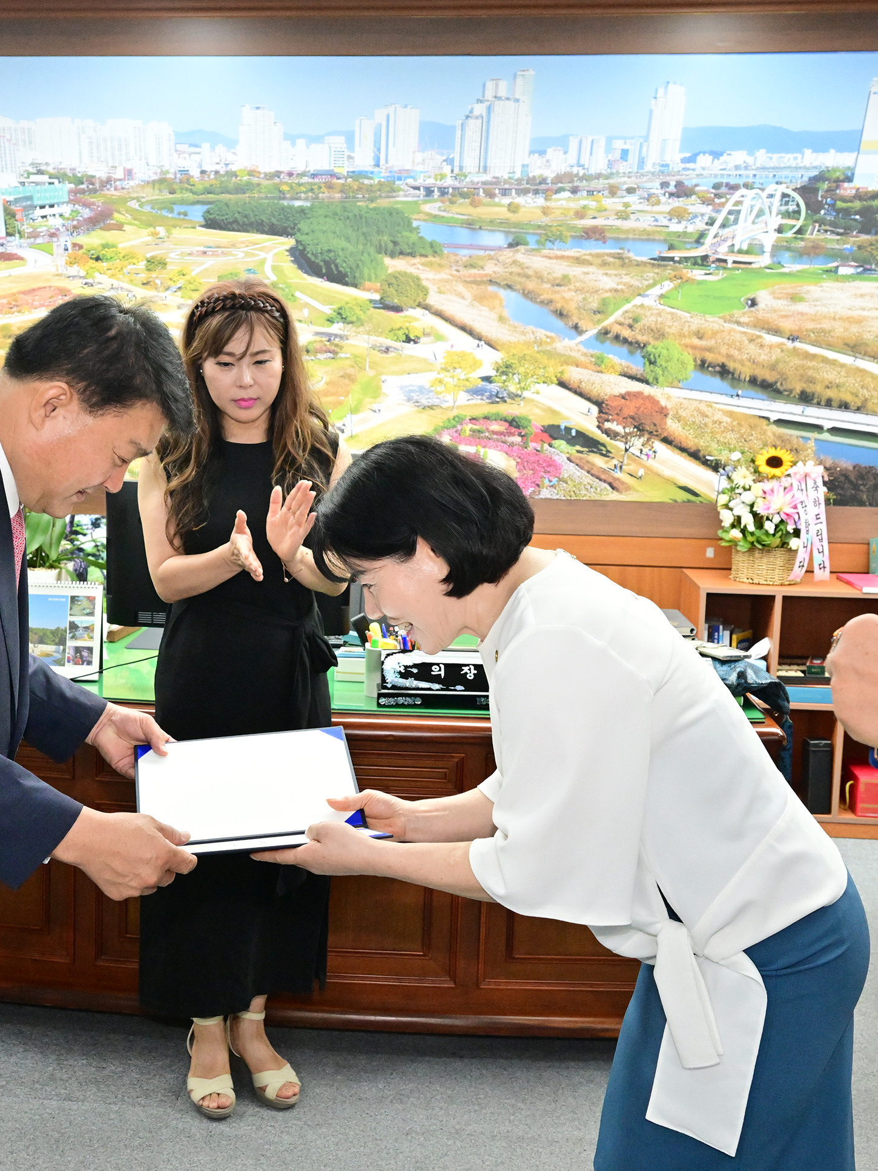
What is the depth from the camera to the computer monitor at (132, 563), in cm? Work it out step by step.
Opposite edges: (128, 481), (139, 625)
Real size across the line of sight ~ 37.9 cm
Size in pixels = sqrt((139 - 128)**2 + (625 - 481)**2) = 144 px
Focal length ~ 1180 px
Depth = focal length * real size / size in pixels = 1180 * 37.9 / 144 = 310.6 cm
